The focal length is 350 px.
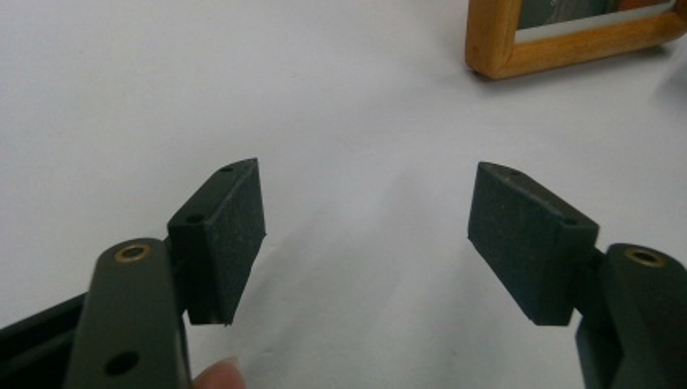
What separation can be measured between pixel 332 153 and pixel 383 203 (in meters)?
0.031

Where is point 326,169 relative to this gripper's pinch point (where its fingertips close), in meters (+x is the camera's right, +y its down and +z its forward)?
(-0.012, -0.006, 0.038)

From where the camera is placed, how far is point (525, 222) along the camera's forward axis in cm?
8.1

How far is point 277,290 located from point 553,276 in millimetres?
82

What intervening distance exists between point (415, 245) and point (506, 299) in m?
0.035

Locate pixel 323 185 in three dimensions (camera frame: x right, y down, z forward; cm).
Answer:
(-0.8, -0.4, 14.1)

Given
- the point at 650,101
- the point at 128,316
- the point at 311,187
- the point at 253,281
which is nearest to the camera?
the point at 128,316

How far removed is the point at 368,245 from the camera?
12.9 cm

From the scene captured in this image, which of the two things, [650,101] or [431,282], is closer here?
[431,282]

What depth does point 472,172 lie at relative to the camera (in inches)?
5.80

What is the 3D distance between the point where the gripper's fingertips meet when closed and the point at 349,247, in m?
0.032

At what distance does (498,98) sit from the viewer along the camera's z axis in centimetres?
17.0

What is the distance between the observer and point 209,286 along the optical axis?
7.4cm

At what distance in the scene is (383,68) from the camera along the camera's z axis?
0.584 ft

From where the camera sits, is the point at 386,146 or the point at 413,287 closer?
the point at 413,287

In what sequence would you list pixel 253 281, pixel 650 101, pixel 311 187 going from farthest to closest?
pixel 650 101, pixel 311 187, pixel 253 281

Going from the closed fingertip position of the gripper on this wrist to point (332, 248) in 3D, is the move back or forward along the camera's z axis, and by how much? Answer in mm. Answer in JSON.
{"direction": "forward", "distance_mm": 20}

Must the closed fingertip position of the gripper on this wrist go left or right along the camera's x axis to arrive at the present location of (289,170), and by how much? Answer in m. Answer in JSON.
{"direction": "left", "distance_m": 0.027}

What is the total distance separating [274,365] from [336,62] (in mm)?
140

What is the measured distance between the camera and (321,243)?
0.423ft

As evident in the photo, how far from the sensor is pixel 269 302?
0.117 m

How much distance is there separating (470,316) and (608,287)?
0.060 metres

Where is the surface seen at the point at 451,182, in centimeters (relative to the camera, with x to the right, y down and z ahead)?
(4.4, -0.5, 14.5)

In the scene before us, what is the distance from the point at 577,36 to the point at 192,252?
19.3 centimetres

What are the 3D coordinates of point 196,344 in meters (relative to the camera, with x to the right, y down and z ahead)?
(-0.046, 0.047, 0.110)

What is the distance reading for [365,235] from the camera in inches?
5.16
